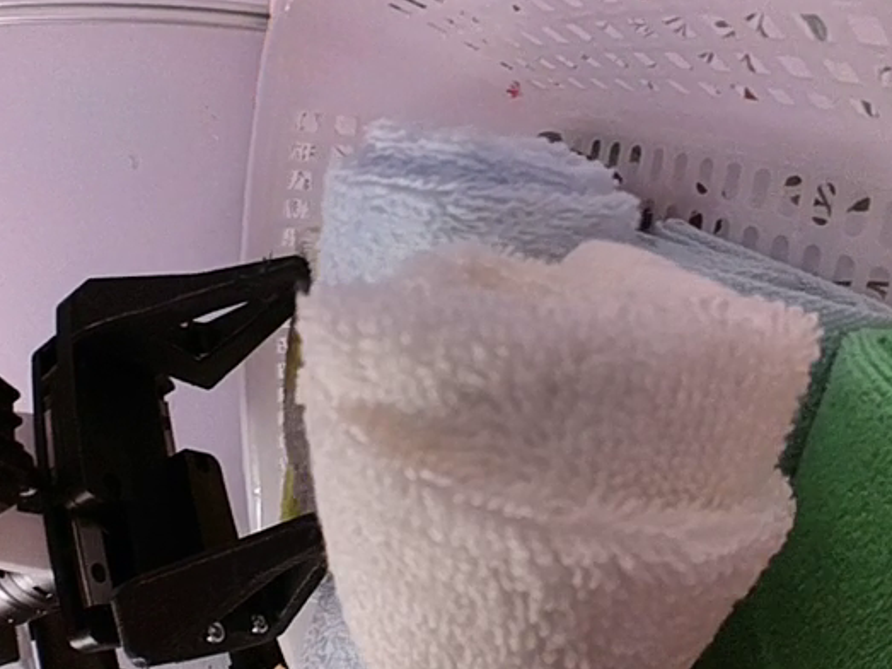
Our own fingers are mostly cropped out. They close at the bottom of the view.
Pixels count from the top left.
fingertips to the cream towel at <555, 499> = 0.06 metres
